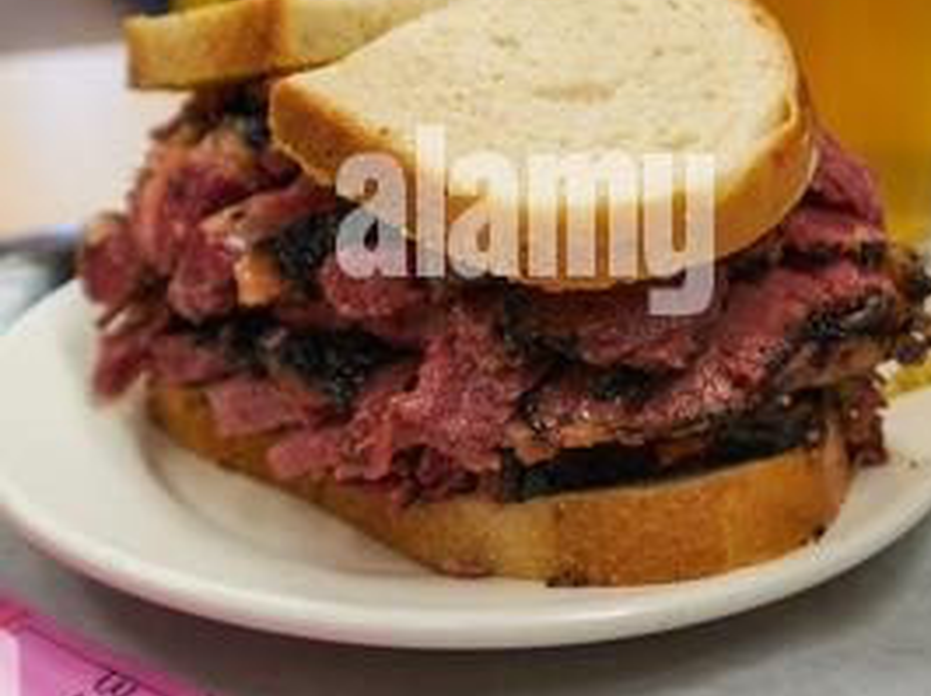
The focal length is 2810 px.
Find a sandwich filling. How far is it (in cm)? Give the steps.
Pixel: (488, 344)
Endpoints: (89, 295), (922, 358)
Span in the image = √((922 − 89)² + (358 − 295)²) = 835 px
Physical span ≈ 14.5 cm
Depth = focal length × physical span ÷ span in the image = 2810 × 14.5 ÷ 835 = 48.8 cm
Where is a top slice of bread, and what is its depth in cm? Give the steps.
Pixel: (572, 99)
Endpoints: (271, 106), (803, 99)
Span in the image = √((803 − 271)² + (106 − 99)²) = 532 px
Physical span ≈ 9.8 cm
Depth = focal length × physical span ÷ span in the image = 2810 × 9.8 ÷ 532 = 51.8 cm
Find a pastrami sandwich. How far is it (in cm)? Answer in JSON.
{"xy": [516, 341], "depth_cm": 47.1}
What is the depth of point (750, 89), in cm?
50.7
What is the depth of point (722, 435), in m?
0.485
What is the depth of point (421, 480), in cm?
48.5
